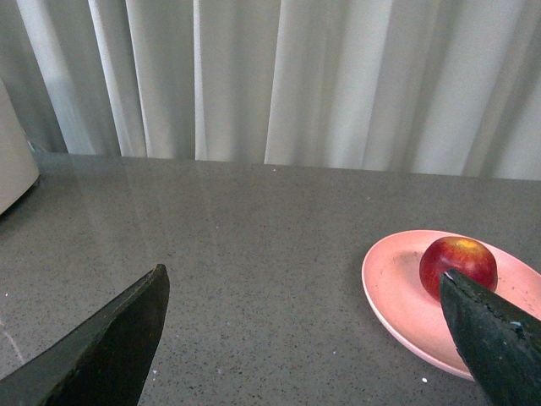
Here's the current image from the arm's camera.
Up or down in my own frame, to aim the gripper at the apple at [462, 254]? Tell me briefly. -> You'd move down.
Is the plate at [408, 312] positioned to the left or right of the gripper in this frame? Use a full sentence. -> Compared with the jaws, the plate at [408, 312] is off to the right.
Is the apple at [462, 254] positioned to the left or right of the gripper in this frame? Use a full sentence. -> Compared with the jaws, the apple at [462, 254] is off to the right.
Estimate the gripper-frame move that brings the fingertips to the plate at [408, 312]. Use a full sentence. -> It's 5.9 inches right, 9.0 inches down and 7.7 inches forward in the gripper's frame.
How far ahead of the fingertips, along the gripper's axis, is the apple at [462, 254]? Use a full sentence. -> Only counting the approach direction, the apple at [462, 254] is forward of the fingertip plane by 8.5 inches.
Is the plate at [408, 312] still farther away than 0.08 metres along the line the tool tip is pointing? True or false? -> true
